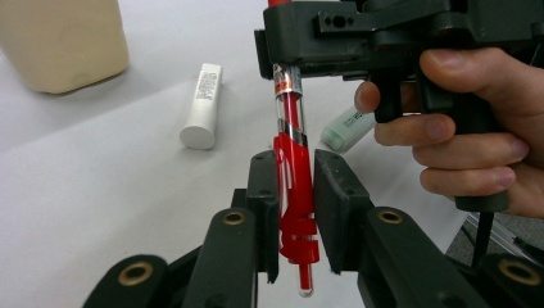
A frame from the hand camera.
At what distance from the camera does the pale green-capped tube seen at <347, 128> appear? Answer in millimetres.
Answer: 254 mm
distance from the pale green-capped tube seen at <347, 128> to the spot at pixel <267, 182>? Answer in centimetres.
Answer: 19.1 cm
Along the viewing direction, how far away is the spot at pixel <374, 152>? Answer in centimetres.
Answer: 26.5 cm
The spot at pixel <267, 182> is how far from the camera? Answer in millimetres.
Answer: 78 mm
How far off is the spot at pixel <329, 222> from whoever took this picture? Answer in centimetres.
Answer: 7.9 cm
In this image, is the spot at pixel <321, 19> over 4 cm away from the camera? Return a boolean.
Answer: true
